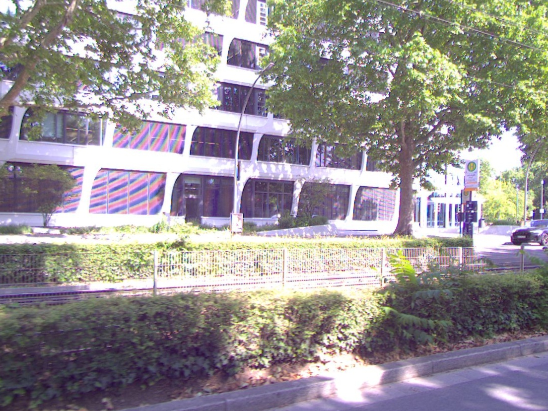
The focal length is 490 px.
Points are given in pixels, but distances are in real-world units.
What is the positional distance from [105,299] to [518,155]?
45918 millimetres

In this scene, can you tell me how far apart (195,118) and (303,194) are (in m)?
9.96

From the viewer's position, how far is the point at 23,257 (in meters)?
9.69

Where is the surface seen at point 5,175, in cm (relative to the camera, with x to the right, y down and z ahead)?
(-1697, -182, 3019)

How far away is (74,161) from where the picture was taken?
32.3 metres

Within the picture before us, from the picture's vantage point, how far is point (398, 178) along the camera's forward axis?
32657 mm

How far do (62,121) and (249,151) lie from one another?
1416 cm

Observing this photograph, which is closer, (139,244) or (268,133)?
(139,244)

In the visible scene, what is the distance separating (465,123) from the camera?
2587cm

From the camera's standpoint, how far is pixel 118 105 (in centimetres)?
2336

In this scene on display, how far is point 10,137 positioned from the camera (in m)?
30.1

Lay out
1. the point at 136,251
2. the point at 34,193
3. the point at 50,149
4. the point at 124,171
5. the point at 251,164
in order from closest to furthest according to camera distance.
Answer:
the point at 136,251 → the point at 34,193 → the point at 50,149 → the point at 124,171 → the point at 251,164

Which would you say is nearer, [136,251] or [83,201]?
[136,251]

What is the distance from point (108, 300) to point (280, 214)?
84.1ft

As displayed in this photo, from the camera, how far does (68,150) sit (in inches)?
1256

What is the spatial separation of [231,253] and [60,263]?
4012mm

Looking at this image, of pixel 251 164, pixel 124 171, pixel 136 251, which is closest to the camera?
pixel 136 251

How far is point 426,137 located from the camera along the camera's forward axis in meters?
35.8

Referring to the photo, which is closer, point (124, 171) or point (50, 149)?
point (50, 149)

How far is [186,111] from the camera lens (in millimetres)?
36331

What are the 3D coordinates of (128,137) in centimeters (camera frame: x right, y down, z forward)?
(-1035, -463, 3439)

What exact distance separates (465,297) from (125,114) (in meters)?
22.2

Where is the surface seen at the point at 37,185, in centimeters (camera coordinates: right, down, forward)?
(-1307, -107, 2652)
